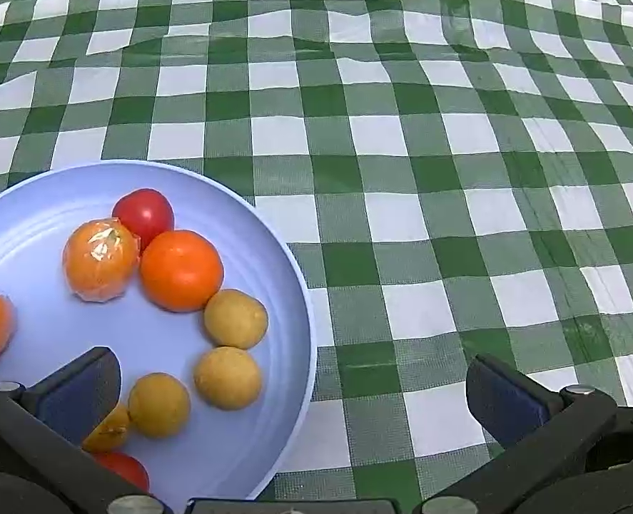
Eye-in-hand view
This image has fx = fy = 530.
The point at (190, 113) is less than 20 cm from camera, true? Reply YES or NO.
NO
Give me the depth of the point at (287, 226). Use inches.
Somewhere near 11.1 in.
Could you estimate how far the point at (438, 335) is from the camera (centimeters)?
That's 25.4 cm.
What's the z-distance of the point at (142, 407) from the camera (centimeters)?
Close to 20.0 cm.
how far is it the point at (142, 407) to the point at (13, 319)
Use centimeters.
I get 8.0 cm.
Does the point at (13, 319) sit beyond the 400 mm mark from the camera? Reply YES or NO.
NO
